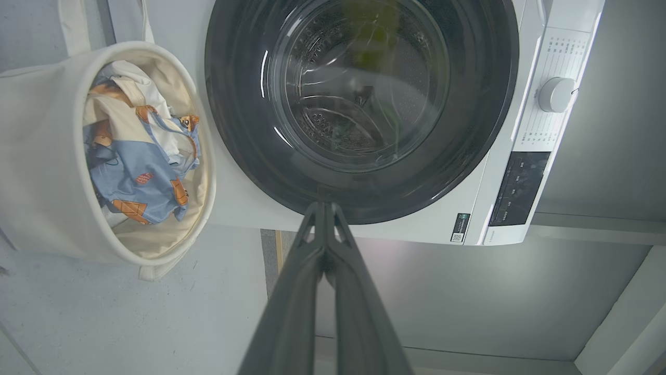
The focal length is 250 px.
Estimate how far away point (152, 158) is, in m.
0.325
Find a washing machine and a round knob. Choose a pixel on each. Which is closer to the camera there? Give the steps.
Washing machine: pixel (389, 103), depth ≈ 46.1 cm
Round knob: pixel (558, 94), depth ≈ 39.9 cm
Comparison: 39.9 < 46.1
Closer: round knob
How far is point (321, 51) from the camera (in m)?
0.452
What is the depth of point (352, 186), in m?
0.472
